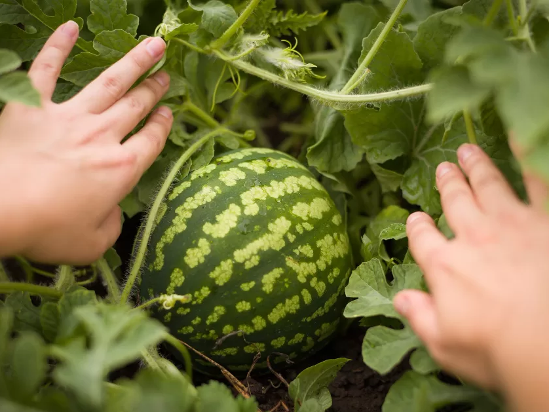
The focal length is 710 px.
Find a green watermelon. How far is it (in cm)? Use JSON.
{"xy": [250, 260], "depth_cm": 37.7}
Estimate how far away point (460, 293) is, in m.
0.293
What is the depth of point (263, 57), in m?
0.424
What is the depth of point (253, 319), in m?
0.381
